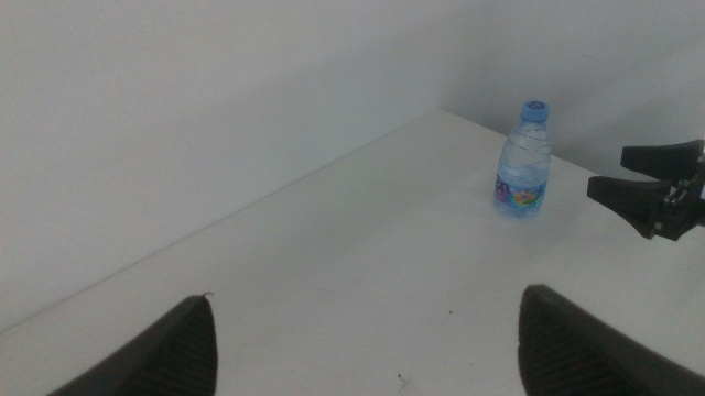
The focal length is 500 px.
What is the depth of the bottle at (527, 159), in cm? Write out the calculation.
Physical size ≈ 6.3 cm
Opposite edges: (501, 155), (550, 163)
Size in pixels = sqrt((550 - 501)^2 + (163 - 155)^2) = 50 px
Depth = focal length * physical size / size in pixels = 500 * 6.3 / 50 = 63.0 cm
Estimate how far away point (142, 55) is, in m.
0.56
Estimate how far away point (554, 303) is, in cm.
10.3
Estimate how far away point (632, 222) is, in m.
0.45
